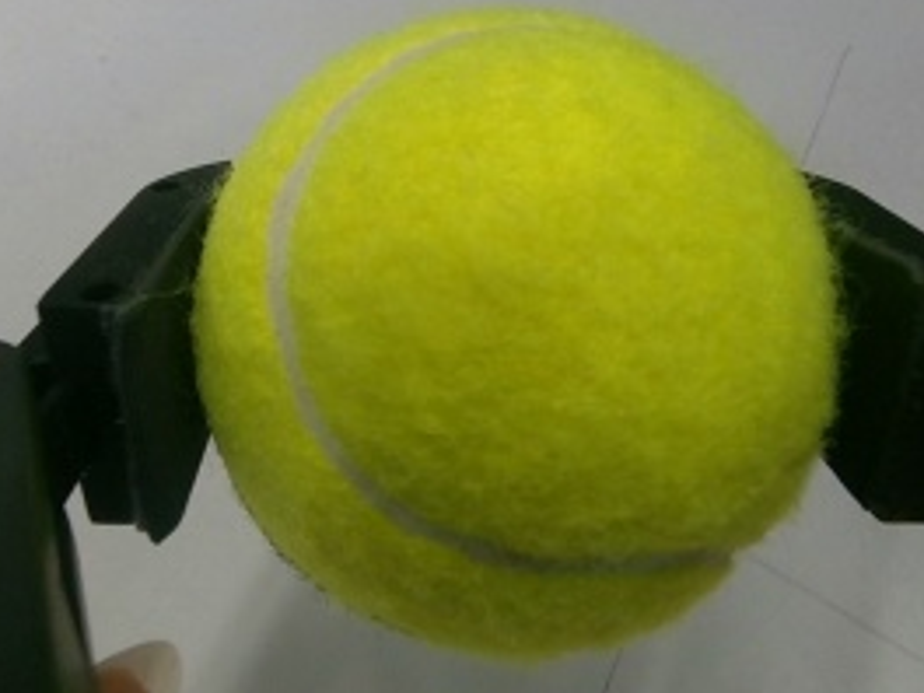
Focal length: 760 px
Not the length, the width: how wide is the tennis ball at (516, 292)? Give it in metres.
Approximately 0.050m.
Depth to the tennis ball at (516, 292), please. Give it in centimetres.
Approximately 4.9cm.
